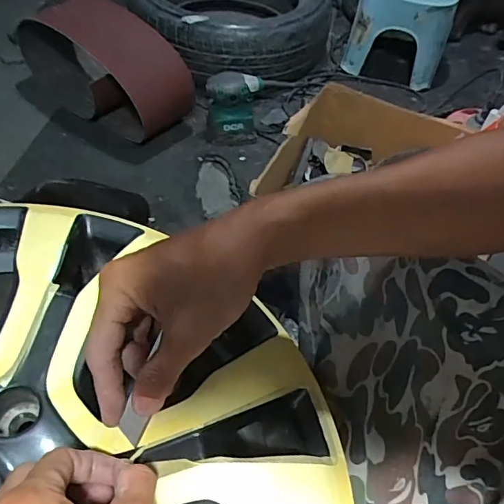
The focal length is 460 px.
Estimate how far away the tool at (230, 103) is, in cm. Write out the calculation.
Edges: (232, 71), (232, 143)
True size across the view ≈ 16.1 cm
Size in the image = 143 - 71 = 72 px
Depth = focal length · true size / size in the image = 460 · 16.1 / 72 = 102.9 cm
